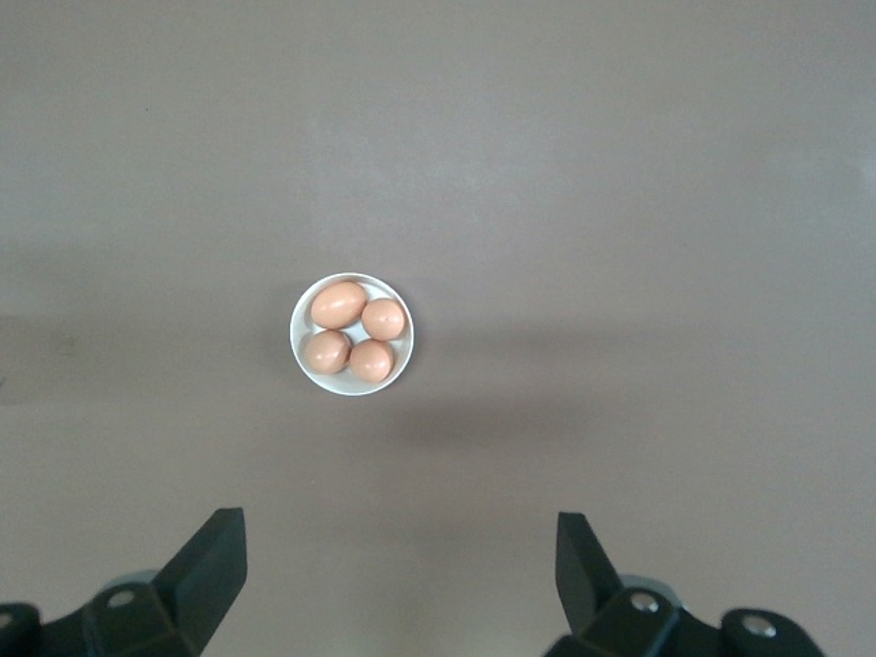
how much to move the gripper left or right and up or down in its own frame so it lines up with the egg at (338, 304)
Move the gripper 85 mm to the left and 44 mm up.

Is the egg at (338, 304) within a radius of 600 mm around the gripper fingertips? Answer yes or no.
yes

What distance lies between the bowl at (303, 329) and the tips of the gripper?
Distance is 391 mm.

